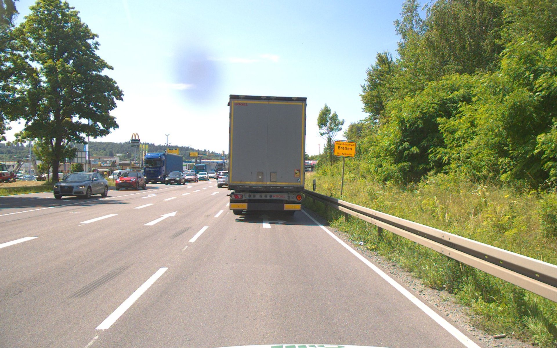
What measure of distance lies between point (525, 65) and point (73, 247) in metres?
12.1

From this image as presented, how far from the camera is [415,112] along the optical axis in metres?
20.0

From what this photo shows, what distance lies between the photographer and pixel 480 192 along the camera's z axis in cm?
1340

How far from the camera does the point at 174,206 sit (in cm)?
2179

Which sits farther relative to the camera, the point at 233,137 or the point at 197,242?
the point at 233,137

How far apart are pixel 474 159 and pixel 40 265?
541 inches

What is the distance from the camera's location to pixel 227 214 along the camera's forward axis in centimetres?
1797

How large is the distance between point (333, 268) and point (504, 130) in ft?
24.6

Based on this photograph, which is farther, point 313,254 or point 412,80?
point 412,80

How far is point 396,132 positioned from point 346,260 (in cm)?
1345

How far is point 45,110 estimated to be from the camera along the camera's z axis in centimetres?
4410

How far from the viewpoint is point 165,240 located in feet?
35.5

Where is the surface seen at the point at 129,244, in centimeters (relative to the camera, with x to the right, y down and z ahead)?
(-329, 150, 1004)

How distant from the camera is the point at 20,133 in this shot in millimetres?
49199

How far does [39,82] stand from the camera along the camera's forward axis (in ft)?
162

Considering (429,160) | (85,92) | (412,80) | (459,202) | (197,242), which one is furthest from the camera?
(85,92)

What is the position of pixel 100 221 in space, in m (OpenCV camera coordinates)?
(-5.57, 1.48, 14.29)

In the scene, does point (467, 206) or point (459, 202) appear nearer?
point (467, 206)

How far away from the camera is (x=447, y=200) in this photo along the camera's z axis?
1417cm

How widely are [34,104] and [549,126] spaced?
42978 mm

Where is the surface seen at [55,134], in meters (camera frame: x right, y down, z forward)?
(-21.35, -3.28, 43.92)

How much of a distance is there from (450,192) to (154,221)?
10.1 meters

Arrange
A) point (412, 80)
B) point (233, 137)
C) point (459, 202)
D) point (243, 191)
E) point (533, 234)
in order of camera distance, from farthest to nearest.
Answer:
point (412, 80)
point (243, 191)
point (233, 137)
point (459, 202)
point (533, 234)
